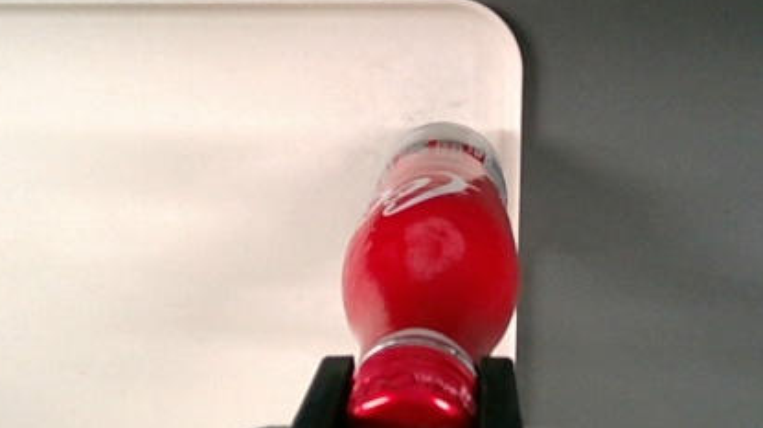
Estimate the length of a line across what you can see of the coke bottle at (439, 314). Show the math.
Actual span ≈ 4.4 cm
Edges: (346, 314), (512, 314)
Span in the image = 512 - 346 = 166 px
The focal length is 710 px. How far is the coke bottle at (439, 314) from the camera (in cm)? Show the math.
Distance from the camera = focal length · actual span / span in the image = 710 · 4.4 / 166 = 18.8 cm
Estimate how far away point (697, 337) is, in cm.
35.0
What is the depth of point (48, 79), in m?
0.371
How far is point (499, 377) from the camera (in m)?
0.138
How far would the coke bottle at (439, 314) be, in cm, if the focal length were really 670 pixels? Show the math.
Distance from the camera = focal length · actual span / span in the image = 670 · 4.4 / 166 = 17.8 cm
